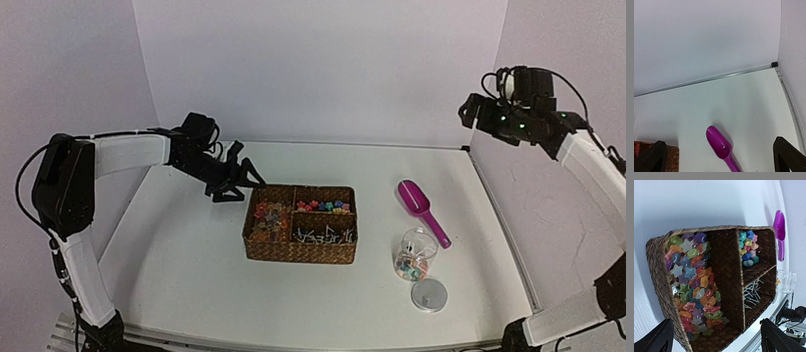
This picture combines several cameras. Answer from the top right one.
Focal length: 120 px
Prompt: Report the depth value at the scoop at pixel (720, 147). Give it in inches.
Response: 14.5 inches.

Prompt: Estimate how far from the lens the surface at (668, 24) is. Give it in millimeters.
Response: 360 millimeters.

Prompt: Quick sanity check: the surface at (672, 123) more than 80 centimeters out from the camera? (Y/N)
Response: N.

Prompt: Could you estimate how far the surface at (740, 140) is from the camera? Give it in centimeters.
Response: 39.2 centimeters.

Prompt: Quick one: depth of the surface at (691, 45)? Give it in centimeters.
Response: 44.4 centimeters.

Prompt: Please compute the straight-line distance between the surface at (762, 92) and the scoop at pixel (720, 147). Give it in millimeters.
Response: 265 millimeters.

